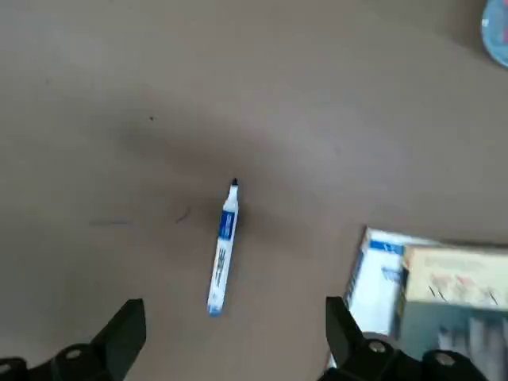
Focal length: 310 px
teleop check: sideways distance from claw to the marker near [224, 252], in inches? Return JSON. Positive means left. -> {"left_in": 0.8}
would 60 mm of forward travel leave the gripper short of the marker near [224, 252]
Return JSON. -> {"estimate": true}
